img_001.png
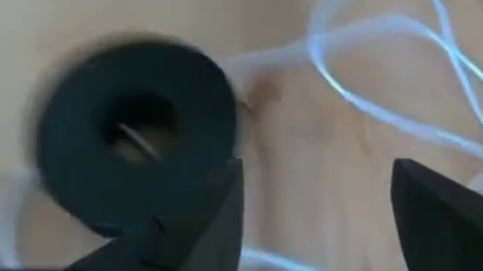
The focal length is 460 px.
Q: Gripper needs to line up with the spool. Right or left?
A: left
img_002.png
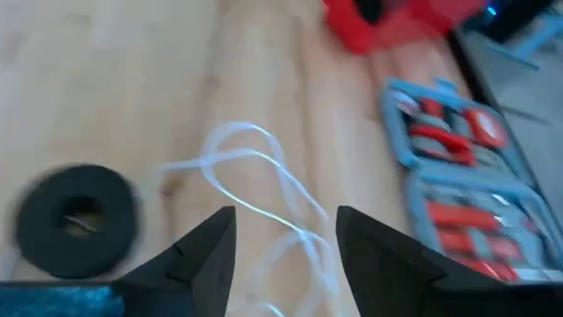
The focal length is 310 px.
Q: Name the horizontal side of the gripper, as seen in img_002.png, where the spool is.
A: left
